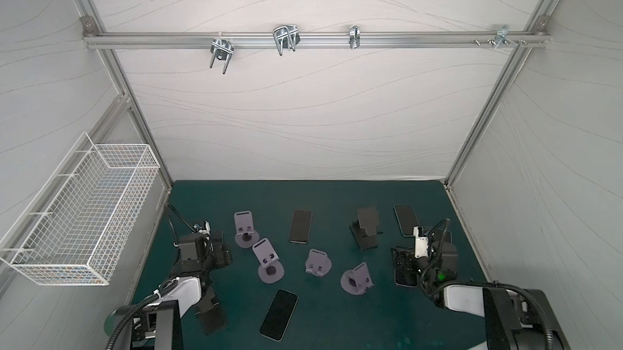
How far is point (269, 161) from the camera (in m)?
1.182
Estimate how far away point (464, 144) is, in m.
1.138
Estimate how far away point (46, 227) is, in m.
0.626
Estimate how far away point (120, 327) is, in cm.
43.1
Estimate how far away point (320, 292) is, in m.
0.935
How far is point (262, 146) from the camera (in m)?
1.138
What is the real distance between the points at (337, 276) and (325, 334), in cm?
18.2
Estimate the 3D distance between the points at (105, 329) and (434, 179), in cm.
127.0
